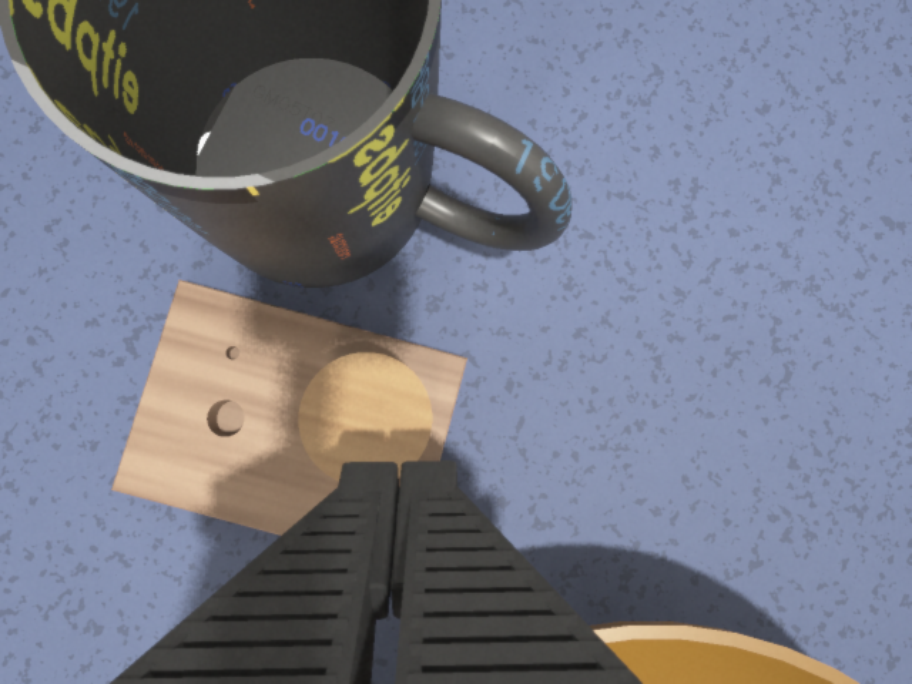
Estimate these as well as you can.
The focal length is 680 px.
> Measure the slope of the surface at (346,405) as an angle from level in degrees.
0°.
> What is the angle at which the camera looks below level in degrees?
84°.
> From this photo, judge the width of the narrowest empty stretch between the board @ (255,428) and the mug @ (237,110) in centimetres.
0.8 cm.
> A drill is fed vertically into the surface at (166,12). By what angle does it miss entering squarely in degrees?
90°.
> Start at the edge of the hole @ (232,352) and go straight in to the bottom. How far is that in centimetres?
0.4 cm.
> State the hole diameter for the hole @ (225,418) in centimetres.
1.1 cm.
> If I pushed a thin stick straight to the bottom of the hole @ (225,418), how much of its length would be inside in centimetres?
1.0 cm.
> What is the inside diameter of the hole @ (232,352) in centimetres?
0.4 cm.
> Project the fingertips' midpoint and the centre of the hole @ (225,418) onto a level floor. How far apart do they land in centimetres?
5.6 cm.
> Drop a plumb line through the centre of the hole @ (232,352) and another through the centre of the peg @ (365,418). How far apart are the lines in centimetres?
4.7 cm.
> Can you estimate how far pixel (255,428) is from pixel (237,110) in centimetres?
10.1 cm.
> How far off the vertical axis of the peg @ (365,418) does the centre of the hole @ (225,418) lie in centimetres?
4.5 cm.
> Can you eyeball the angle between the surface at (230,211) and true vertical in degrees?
0°.
